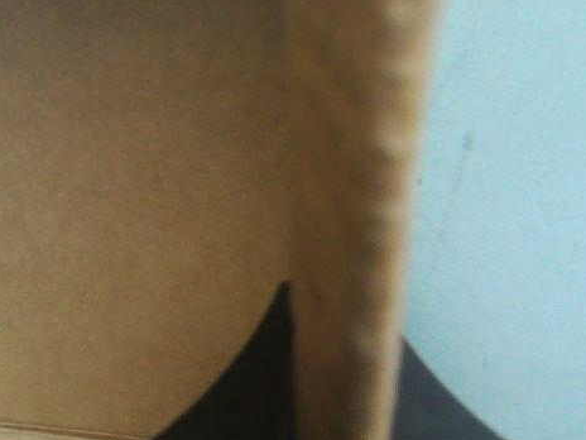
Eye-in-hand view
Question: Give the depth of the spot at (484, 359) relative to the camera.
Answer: about 344 millimeters

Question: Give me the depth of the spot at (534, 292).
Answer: about 347 millimeters

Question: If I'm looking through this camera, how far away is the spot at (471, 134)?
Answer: about 367 millimeters

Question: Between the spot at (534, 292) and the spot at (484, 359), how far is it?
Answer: about 46 millimeters

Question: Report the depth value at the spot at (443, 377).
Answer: about 344 millimeters

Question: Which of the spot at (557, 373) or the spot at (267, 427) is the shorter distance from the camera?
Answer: the spot at (267, 427)

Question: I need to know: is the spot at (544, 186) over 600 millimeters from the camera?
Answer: no

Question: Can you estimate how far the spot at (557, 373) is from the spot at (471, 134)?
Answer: about 139 millimeters

